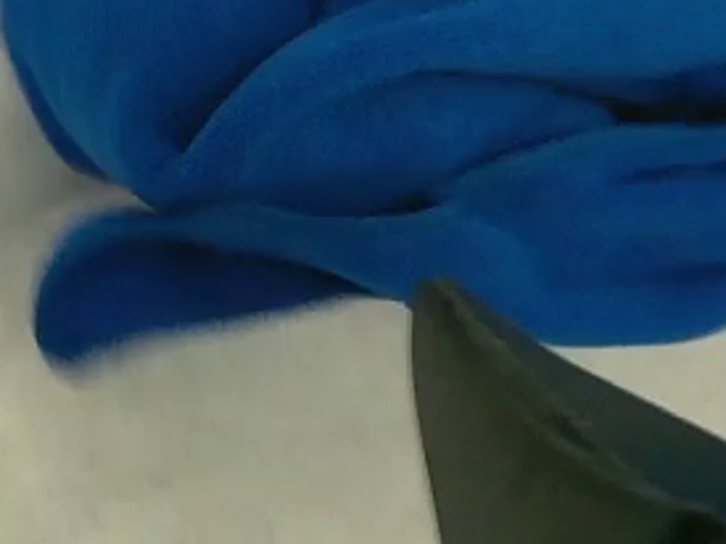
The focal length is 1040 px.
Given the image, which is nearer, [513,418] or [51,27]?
[513,418]

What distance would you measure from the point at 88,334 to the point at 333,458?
0.431ft

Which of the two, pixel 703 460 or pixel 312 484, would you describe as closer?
pixel 703 460

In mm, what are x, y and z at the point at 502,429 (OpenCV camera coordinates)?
(13, 14, 102)

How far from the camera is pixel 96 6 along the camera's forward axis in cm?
28.0

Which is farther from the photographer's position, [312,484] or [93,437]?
[312,484]

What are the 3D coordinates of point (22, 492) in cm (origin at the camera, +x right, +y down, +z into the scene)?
(-10.5, 6.8, 31.6)

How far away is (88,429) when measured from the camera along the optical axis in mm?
323

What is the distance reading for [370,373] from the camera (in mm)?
368

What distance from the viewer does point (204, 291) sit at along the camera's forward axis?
0.857 ft

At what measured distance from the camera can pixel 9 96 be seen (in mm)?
298

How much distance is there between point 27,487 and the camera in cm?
31.7

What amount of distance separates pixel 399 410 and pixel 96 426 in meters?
0.11

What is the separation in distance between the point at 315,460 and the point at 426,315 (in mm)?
231

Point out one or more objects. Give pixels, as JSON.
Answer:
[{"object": "towel", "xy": [436, 122]}]

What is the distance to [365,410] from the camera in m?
0.37

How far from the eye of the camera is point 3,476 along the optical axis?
313 mm

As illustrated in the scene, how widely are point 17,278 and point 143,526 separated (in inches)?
3.60
